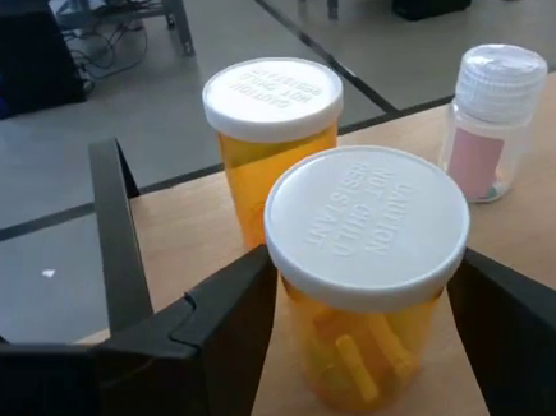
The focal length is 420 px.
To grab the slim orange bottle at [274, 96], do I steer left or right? Left
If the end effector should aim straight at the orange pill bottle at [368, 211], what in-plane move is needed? 0.1 in to the left, 0.9 in up
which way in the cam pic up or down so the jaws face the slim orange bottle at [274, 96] Up
